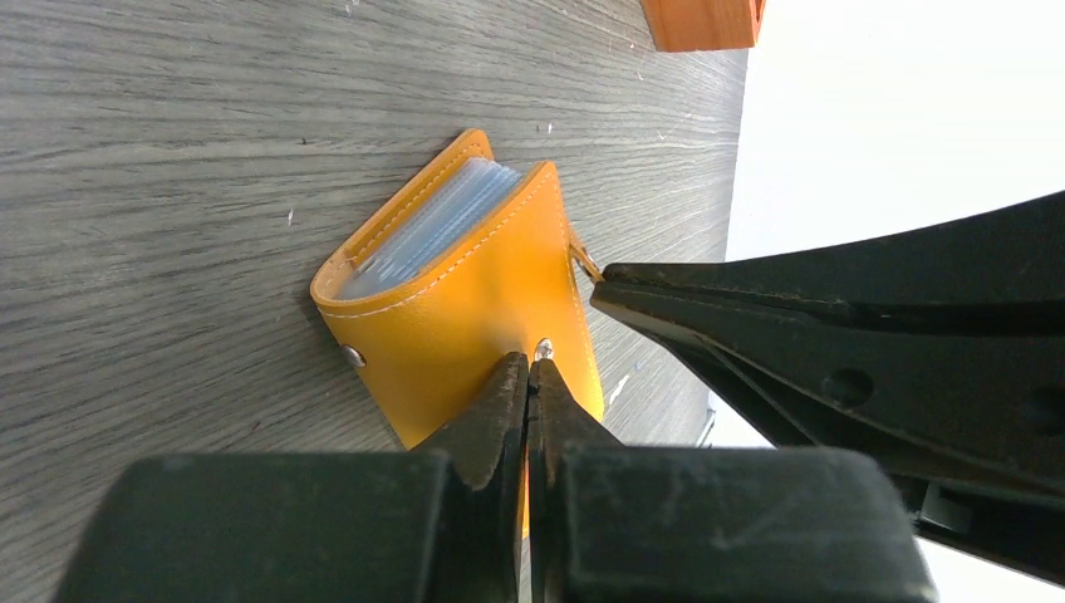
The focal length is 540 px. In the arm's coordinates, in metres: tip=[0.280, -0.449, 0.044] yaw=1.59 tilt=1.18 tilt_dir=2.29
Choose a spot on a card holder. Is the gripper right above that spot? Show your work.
Card holder: pixel (490, 300)
Spot straight below the gripper: (523, 369)
Offset right in the picture ~ -0.015 m
Offset up in the picture ~ 0.022 m
Picture right, in the arm's axes = (cos(yaw), sin(yaw)) = (cos(1.59), sin(1.59)) = (-0.019, 1.000)
Picture up, in the arm's axes = (-sin(yaw), cos(yaw)) = (-1.000, -0.019)
Move = offset right * picture right + offset up * picture up = -0.015 * (-0.019, 1.000) + 0.022 * (-1.000, -0.019) = (-0.022, -0.015) m
Goal = tip + move = (0.280, -0.449) + (-0.022, -0.015) = (0.258, -0.464) m
Distance to move = sqrt((-0.022)**2 + (-0.015)**2) = 0.027 m
Lined up (within 0.02 m)? 0.027 >= 0.02, so no
